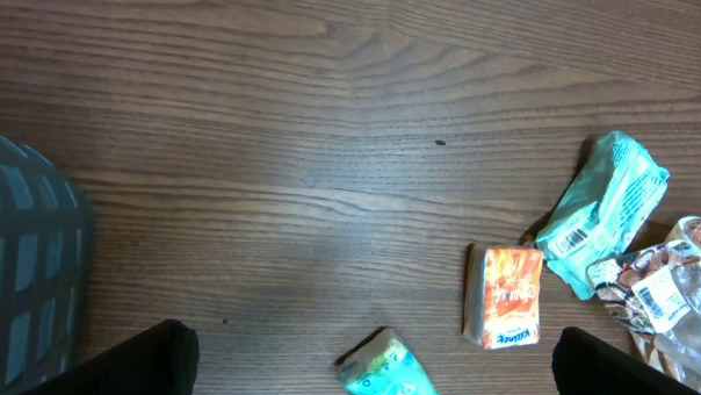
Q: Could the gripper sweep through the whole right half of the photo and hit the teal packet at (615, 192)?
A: Yes
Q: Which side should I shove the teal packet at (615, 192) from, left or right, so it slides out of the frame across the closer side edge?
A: Left
